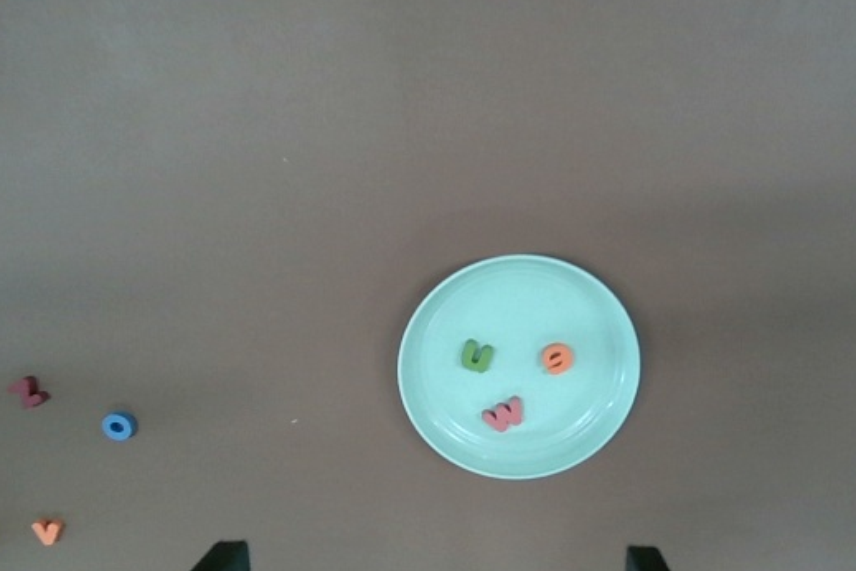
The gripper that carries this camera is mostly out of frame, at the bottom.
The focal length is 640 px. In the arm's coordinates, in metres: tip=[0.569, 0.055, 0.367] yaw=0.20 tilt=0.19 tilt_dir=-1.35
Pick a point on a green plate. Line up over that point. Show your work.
Green plate: at (597, 301)
Where the gripper would land: (464, 271)
Error right in the image ~ 0.107 m
Error up in the image ~ -0.029 m
Image right, in the arm's axes = (cos(yaw), sin(yaw)) = (cos(0.20), sin(0.20)) = (0.980, 0.199)
Image up, in the arm's axes = (-sin(yaw), cos(yaw)) = (-0.199, 0.980)
Move = error right * image right + error up * image up = 0.107 * (0.980, 0.199) + (-0.029) * (-0.199, 0.980) = (0.111, -0.007) m
Goal = tip + move = (0.569, 0.055) + (0.111, -0.007) = (0.680, 0.048) m
Length of the move = sqrt(0.111**2 + (-0.007)**2) = 0.111 m
Lined up to begin with (within 0.02 m)? 0.111 >= 0.02, so no
